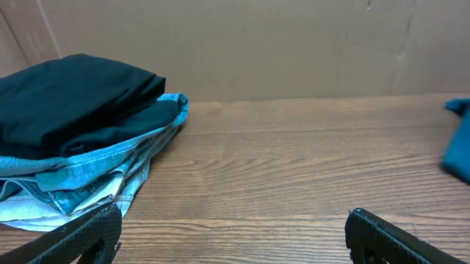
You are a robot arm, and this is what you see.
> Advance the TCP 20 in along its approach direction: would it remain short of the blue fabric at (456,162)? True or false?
false
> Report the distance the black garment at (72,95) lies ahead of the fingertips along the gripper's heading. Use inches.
9 in
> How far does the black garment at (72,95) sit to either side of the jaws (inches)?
8 in to the left
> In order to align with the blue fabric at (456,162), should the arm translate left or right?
right
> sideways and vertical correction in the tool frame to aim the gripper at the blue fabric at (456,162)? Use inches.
13 in to the right and 5 in down
